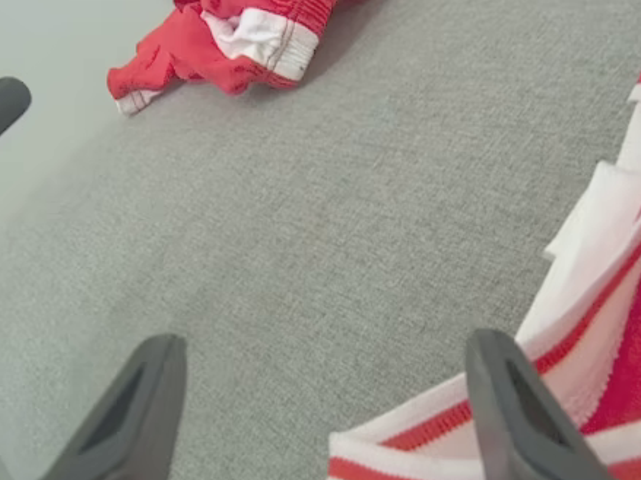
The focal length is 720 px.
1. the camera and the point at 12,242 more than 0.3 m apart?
yep
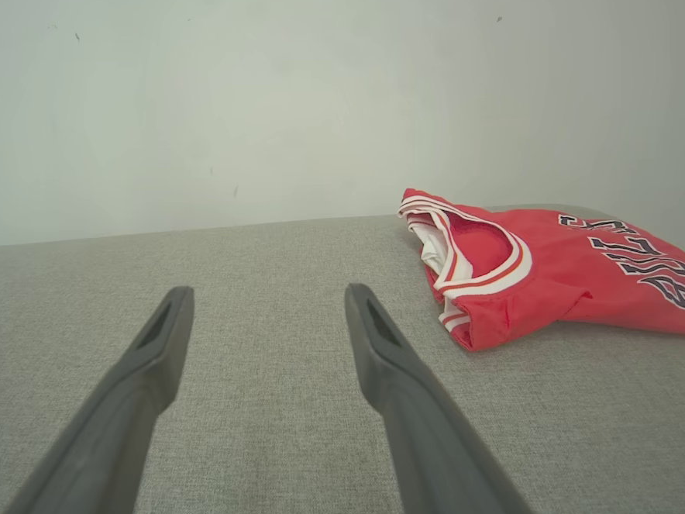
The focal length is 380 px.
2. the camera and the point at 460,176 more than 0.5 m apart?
yep
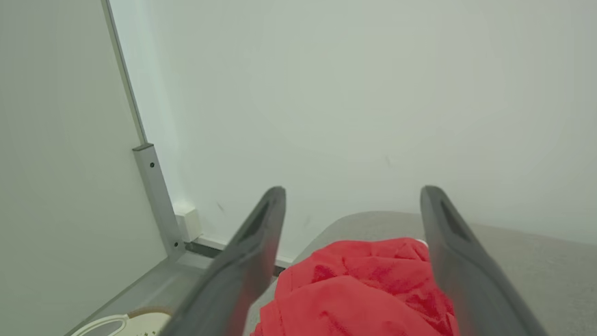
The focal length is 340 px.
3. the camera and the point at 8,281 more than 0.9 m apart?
nope
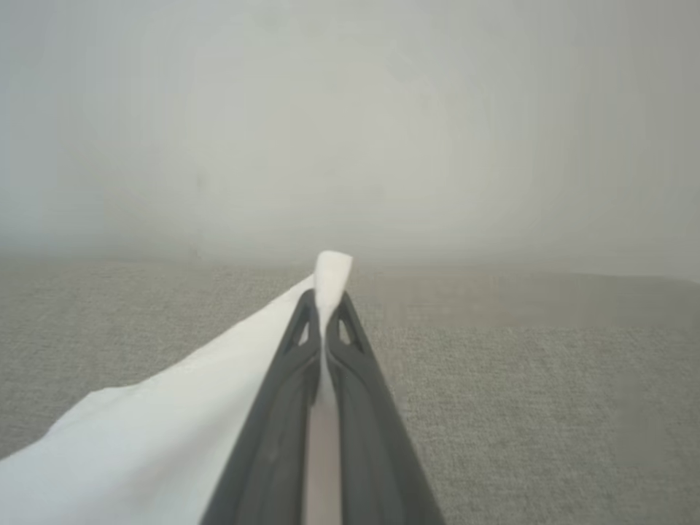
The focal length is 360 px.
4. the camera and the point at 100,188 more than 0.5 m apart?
nope
